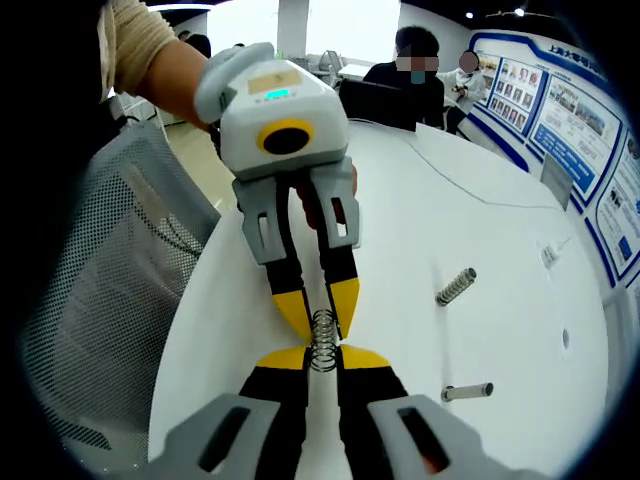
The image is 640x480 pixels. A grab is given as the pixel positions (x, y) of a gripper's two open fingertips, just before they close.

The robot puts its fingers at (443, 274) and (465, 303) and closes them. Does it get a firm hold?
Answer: Yes

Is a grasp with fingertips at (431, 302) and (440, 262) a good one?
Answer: No

